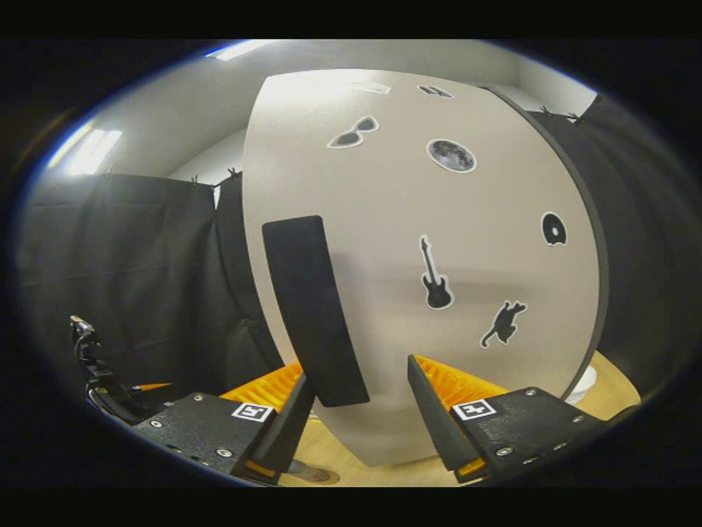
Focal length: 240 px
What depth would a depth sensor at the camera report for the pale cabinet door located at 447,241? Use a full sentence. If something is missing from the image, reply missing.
The pale cabinet door located at 447,241 appears at a camera distance of 14.0 cm.
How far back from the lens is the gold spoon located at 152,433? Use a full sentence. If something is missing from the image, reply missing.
missing
